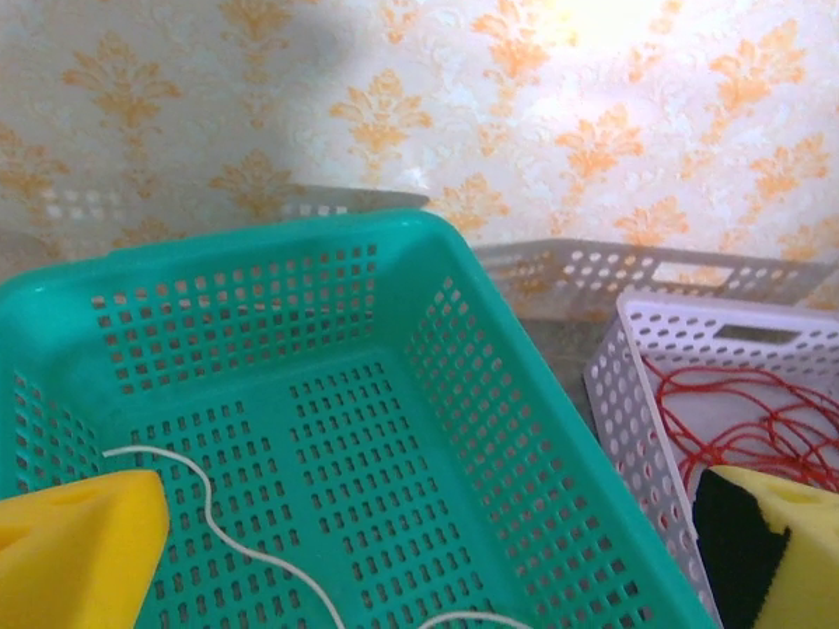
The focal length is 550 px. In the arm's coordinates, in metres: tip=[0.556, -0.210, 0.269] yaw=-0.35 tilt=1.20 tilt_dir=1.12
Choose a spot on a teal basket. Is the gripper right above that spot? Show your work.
Teal basket: pixel (392, 419)
Where the gripper would land: below the image
Offset right in the image ~ 0.035 m
Offset up in the image ~ 0.149 m
Image right, in the arm's axes = (cos(yaw), sin(yaw)) = (cos(-0.35), sin(-0.35)) = (0.939, -0.343)
Image up, in the arm's axes = (-sin(yaw), cos(yaw)) = (0.343, 0.939)
Move = offset right * image right + offset up * image up = 0.035 * (0.939, -0.343) + 0.149 * (0.343, 0.939) = (0.084, 0.128) m
Goal = tip + move = (0.556, -0.210) + (0.084, 0.128) = (0.640, -0.082) m
Distance to move = sqrt(0.084**2 + 0.128**2) = 0.153 m
Lined up (within 0.02 m)? 0.153 >= 0.02, so no
